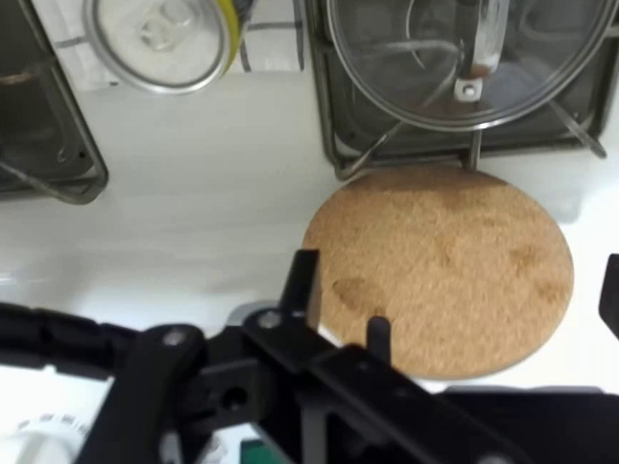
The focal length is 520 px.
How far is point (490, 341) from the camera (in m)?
0.315
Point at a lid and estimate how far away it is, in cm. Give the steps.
Location: (466, 36)
Edges: (335, 45), (600, 45)
Span in pixels = 600 - 335 = 265 px
Real span ~ 17.2 cm
Distance from the camera = focal length * real span / span in pixels = 520 * 17.2 / 265 = 33.8 cm
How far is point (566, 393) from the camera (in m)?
0.097
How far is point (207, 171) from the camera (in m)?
0.415
